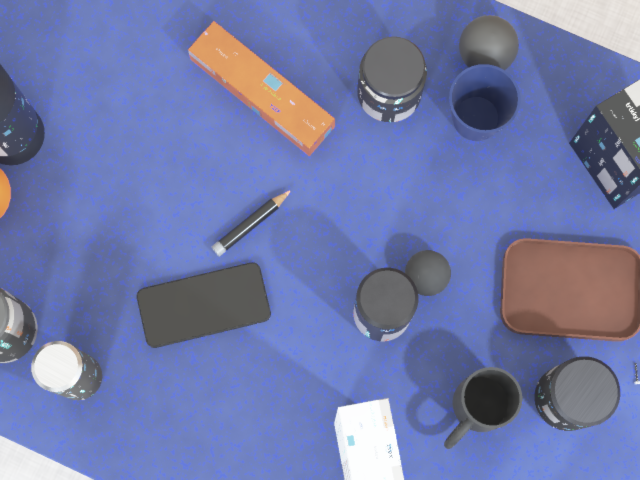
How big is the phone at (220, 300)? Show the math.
True size ≈ 14.6 cm
Edges: (141, 319), (265, 290)
Apparent size = √((265 - 141)² + (319 - 290)²) = 127 px
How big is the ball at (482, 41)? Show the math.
True size ≈ 6.7 cm
Edges: (460, 40), (518, 43)
Apparent size = √((518 - 460)² + (43 - 40)²) = 58 px
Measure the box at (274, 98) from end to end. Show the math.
True size ≈ 18.9 cm
Edges: (199, 37), (323, 138)
Apparent size = √((323 - 199)² + (138 - 37)²) = 160 px
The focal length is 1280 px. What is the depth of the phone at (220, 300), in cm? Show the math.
Distance from the camera = focal length × true size / apparent size = 1280 × 14.6 / 127 = 147.1 cm
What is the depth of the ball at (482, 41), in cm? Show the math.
Distance from the camera = focal length × true size / apparent size = 1280 × 6.7 / 58 = 147.9 cm
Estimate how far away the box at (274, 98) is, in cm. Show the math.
Distance from the camera = focal length × true size / apparent size = 1280 × 18.9 / 160 = 151.2 cm
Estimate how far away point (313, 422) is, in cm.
144.5
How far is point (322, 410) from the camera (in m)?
1.448
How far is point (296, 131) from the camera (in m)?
1.472
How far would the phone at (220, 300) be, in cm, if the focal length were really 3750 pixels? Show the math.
Distance from the camera = focal length × true size / apparent size = 3750 × 14.6 / 127 = 431.1 cm
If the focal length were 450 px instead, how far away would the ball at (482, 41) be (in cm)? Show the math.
Distance from the camera = focal length × true size / apparent size = 450 × 6.7 / 58 = 52.0 cm
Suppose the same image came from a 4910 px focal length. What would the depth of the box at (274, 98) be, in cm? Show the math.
Distance from the camera = focal length × true size / apparent size = 4910 × 18.9 / 160 = 580.0 cm
